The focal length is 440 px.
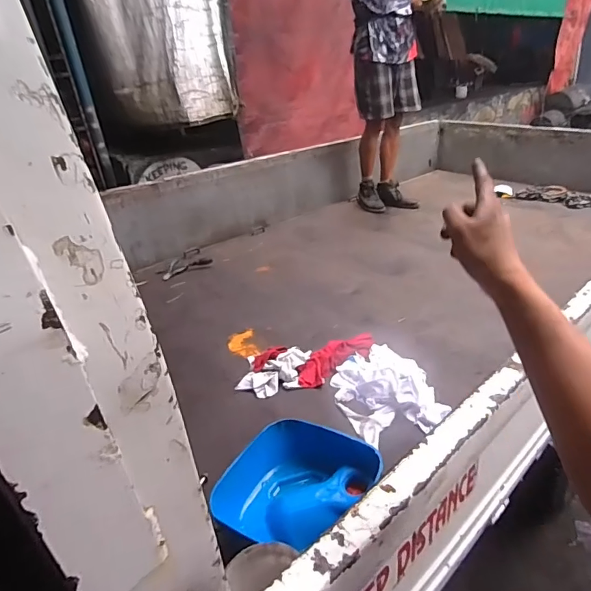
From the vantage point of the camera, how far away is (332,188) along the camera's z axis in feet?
9.01

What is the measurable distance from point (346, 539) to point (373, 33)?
7.645ft

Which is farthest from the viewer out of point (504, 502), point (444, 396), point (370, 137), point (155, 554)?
point (370, 137)

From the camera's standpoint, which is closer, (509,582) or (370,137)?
(509,582)

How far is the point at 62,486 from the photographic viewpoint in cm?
25.1

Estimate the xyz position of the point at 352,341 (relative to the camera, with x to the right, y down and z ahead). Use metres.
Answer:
(0.187, 0.147, 1.401)

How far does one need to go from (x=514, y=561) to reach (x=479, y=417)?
1099 mm

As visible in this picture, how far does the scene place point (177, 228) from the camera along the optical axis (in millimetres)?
2253

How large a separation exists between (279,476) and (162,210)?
157.7cm

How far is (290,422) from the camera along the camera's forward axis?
997mm

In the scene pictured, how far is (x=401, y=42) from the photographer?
2.21m

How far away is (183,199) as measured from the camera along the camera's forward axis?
7.264 feet

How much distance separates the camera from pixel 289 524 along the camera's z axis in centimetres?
85.4

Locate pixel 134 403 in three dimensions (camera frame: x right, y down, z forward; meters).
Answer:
(-0.094, 0.064, 0.275)

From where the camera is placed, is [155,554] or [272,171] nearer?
[155,554]

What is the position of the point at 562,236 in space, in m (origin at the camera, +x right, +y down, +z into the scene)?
(1.334, -0.295, 2.075)

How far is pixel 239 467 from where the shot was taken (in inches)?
36.40

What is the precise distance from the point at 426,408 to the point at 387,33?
1.93 m

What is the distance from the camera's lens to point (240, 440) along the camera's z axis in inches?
44.25

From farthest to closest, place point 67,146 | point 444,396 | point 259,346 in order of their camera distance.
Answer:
point 259,346 > point 444,396 > point 67,146

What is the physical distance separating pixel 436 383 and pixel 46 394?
1.26m

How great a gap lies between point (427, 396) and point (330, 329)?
1.508ft

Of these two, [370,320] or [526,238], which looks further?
[526,238]
